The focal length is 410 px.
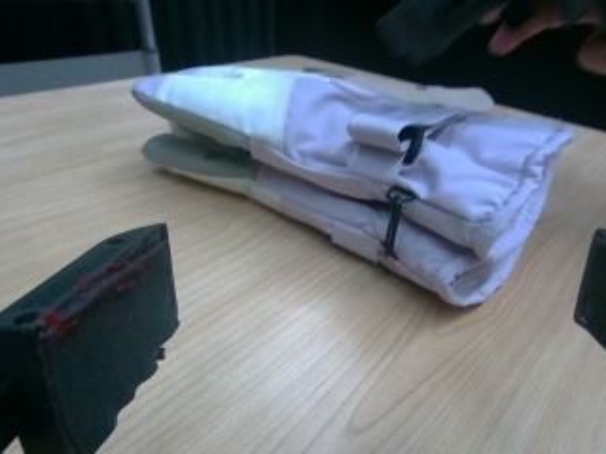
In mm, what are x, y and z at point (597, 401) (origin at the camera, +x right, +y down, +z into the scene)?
(109, 65, 143)

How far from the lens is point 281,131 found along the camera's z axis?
0.687 feet

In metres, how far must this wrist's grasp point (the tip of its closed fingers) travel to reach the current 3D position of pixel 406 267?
0.082

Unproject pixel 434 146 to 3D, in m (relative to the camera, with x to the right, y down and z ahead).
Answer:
(0.057, -0.035, 0.175)

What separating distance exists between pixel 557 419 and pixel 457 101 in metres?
0.370

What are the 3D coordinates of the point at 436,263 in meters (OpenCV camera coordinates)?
(0.057, 0.016, 0.171)

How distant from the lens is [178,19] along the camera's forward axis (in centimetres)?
93.2

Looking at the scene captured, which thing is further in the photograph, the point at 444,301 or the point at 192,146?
the point at 192,146

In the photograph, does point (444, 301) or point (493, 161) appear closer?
point (493, 161)

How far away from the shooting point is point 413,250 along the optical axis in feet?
0.585

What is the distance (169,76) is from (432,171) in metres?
0.174

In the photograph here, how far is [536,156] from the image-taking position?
6.36 inches

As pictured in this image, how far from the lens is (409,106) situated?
20.3 centimetres

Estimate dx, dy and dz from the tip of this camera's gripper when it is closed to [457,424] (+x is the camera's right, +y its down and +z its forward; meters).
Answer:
(0.034, 0.061, 0.025)

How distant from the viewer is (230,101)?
225mm

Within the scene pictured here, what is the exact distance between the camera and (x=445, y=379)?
0.501ft

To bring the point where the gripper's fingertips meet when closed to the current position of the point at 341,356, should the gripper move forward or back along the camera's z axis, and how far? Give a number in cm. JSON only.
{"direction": "forward", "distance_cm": 5.0}

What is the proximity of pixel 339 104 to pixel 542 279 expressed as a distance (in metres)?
0.138

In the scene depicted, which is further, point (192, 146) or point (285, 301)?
point (192, 146)

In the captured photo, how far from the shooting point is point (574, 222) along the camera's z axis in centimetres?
24.9

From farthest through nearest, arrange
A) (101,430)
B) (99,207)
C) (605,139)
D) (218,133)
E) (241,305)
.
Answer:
(605,139) > (99,207) > (218,133) > (241,305) > (101,430)

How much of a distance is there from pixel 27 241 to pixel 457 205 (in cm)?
21.6

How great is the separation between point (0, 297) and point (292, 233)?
0.137m

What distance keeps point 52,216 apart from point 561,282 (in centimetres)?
28.2

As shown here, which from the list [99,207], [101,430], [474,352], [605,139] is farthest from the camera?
[605,139]

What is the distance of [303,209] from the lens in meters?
0.229

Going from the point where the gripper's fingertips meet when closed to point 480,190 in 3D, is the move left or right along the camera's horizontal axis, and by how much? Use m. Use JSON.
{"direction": "right", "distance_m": 0.050}
